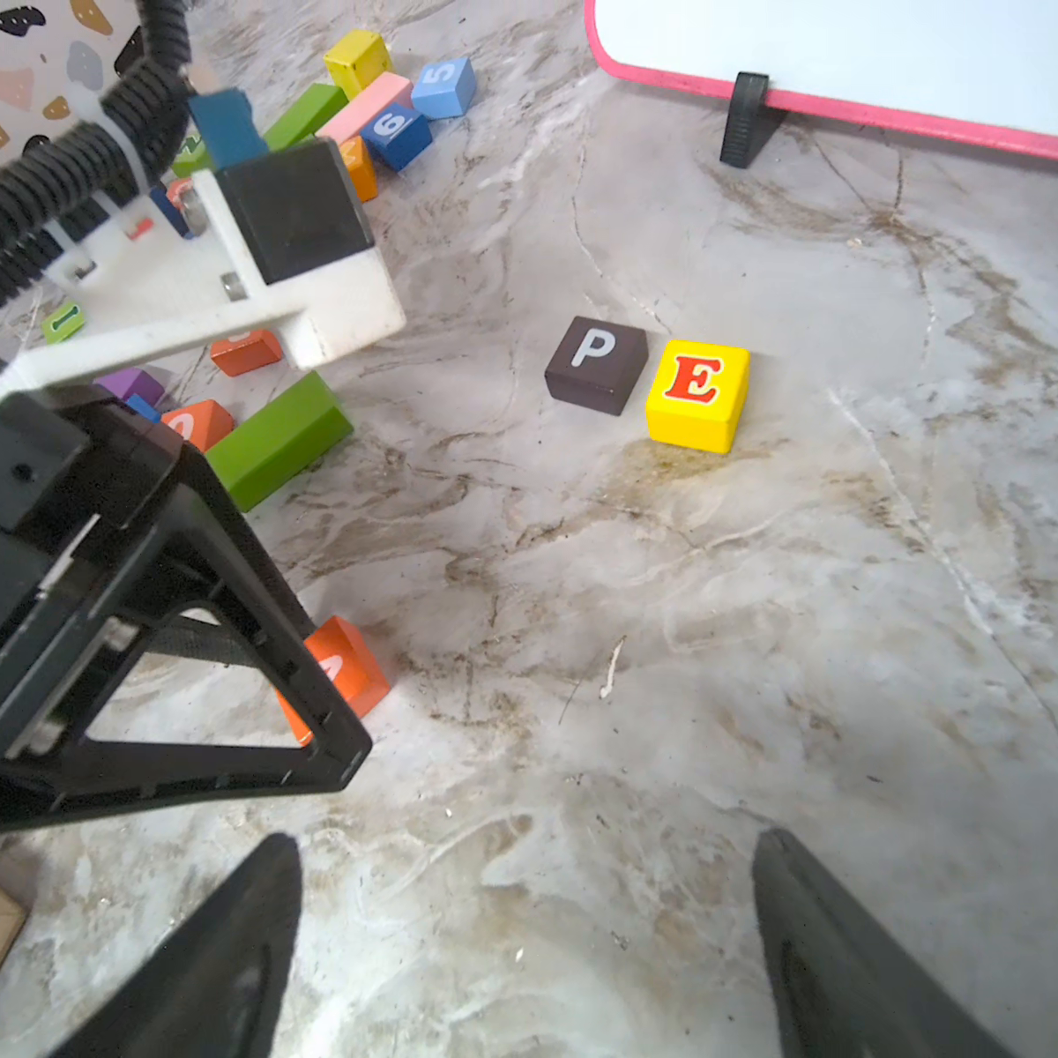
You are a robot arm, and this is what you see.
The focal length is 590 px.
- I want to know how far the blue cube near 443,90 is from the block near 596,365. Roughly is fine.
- 22 cm
